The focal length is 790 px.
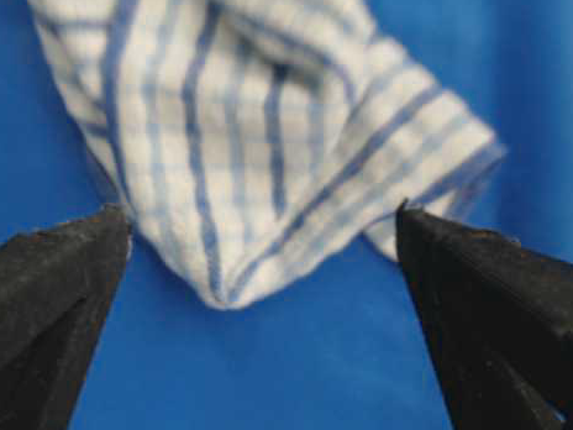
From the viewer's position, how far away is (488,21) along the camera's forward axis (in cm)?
30.1

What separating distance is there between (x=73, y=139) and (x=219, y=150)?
5.2 cm

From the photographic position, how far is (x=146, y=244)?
28.1 cm

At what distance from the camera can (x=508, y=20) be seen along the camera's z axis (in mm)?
302

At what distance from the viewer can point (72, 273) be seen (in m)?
0.13

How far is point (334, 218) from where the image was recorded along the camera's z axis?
0.28m

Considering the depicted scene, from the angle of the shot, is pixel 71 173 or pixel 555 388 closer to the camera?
pixel 555 388

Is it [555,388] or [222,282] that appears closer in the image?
[555,388]

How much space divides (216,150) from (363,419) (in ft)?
0.35

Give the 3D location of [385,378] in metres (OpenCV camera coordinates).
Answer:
(0.034, 0.057, 0.276)

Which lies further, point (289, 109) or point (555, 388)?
point (289, 109)

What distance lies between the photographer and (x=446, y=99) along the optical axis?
0.29 metres

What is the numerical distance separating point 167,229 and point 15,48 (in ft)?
0.29

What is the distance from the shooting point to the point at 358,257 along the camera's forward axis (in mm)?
286

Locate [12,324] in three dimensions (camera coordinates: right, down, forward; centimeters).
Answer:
(-3.8, 1.5, 10.8)

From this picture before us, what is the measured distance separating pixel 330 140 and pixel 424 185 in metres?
0.04

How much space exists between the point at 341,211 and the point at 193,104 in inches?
2.57

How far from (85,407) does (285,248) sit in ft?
0.29

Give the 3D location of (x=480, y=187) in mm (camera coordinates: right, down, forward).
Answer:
(71, -10, 291)

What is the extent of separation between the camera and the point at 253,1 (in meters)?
0.27

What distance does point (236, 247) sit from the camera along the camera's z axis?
0.896ft
